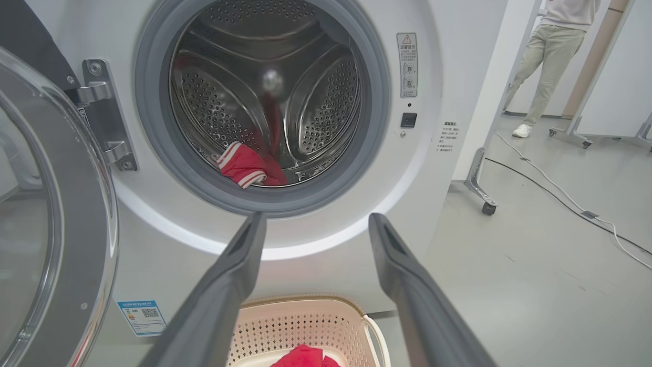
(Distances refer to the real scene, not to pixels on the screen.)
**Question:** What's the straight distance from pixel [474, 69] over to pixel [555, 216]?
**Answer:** 109.6 centimeters

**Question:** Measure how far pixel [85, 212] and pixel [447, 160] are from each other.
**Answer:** 45.0 centimeters

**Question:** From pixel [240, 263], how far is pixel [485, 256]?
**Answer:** 92.8 centimeters

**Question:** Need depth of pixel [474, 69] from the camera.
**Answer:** 33.4 centimeters

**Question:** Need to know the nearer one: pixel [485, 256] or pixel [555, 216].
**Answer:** pixel [485, 256]

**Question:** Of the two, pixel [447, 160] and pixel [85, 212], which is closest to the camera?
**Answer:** pixel [85, 212]

